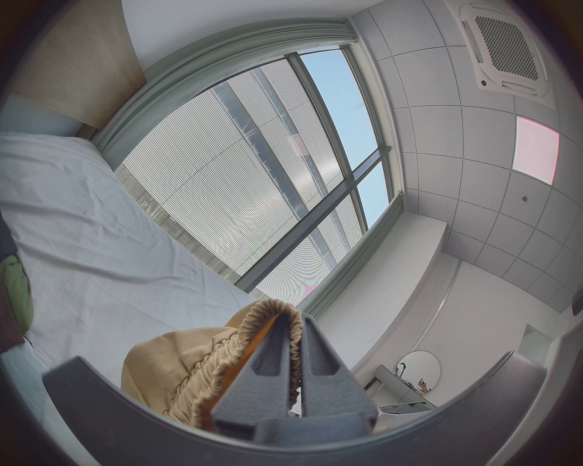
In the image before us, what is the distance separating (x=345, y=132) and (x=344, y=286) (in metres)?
1.948

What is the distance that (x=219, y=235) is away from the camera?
1190 millimetres

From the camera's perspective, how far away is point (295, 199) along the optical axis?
4.884ft

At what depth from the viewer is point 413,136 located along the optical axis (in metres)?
1.472

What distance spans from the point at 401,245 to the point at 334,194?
141.6 cm

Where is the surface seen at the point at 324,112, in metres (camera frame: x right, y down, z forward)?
(0.314, -1.155, 1.257)

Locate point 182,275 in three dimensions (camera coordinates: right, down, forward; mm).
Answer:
(-537, 205, 667)

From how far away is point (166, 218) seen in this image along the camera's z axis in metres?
0.915

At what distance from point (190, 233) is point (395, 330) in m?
2.914

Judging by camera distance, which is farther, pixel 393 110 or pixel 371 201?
pixel 371 201

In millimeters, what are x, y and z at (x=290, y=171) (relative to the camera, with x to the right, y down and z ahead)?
(-4, -557, 1362)

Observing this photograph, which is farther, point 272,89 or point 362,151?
point 362,151

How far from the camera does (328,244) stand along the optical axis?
182.2cm

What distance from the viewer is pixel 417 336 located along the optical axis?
1671mm

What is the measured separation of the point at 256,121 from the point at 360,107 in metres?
1.433

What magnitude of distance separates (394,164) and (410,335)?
2609mm

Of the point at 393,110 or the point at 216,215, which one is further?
the point at 393,110

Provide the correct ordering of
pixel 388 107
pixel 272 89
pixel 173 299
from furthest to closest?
pixel 388 107
pixel 272 89
pixel 173 299

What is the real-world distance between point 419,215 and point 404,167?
0.919 m

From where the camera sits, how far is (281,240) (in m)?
1.539

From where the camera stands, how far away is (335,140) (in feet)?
4.731

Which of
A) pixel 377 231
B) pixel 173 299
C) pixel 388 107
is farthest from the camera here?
pixel 377 231

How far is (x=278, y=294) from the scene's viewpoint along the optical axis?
162.2 centimetres
